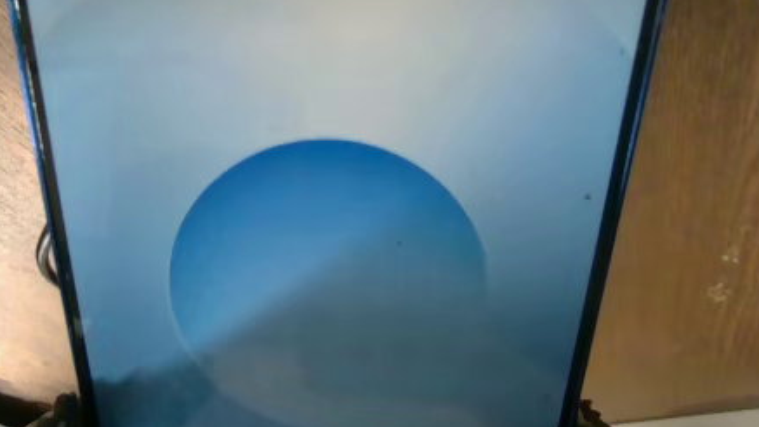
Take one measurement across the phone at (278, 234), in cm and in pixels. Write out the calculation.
Real span ≈ 7.4 cm
Edge pixels: (54, 234), (613, 234)
Apparent span = 613 − 54 = 559 px
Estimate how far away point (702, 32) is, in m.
0.167
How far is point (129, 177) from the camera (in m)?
0.072
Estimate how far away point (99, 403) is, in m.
0.085
